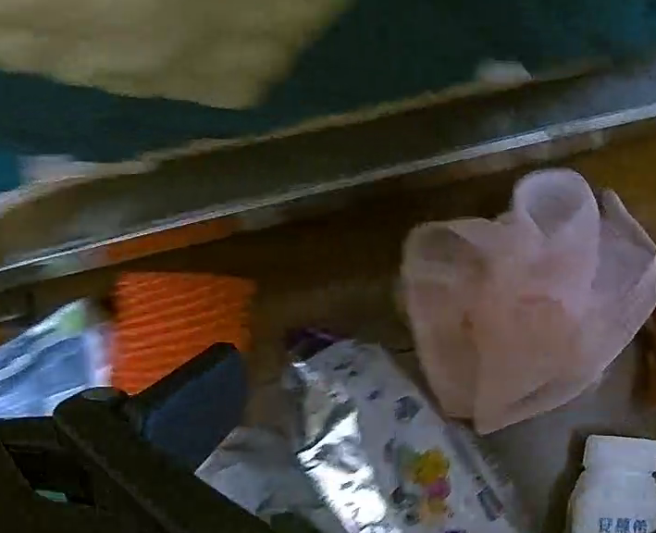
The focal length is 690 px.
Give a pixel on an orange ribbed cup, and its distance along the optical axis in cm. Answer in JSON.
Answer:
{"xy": [182, 322], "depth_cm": 38.7}

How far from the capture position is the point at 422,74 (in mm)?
191

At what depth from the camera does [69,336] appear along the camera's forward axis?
1.234 ft

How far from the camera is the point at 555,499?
0.347 meters

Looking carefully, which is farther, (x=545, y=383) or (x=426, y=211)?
(x=426, y=211)

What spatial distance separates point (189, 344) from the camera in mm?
386

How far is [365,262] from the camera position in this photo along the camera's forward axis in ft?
1.326

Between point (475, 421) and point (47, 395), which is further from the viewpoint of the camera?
point (47, 395)

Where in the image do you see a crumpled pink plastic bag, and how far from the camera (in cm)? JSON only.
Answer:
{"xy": [534, 299], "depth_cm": 29.8}

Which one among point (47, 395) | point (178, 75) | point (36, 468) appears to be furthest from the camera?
point (47, 395)

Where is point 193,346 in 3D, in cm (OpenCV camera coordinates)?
(-7.6, 4.6, 38.6)

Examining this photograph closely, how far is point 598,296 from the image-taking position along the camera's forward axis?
30.0cm

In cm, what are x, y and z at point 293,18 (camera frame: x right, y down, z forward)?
(-0.9, -5.7, 15.5)

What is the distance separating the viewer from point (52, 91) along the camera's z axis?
0.542 feet

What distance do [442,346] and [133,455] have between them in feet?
0.785

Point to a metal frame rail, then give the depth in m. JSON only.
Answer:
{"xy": [432, 132], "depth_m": 0.296}

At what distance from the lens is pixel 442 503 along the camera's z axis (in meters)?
0.320

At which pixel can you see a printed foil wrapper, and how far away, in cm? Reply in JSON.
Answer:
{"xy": [400, 461], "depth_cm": 32.4}

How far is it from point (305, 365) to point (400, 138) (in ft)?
0.403

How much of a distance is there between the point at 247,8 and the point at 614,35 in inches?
4.56

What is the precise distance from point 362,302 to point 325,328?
0.026 meters
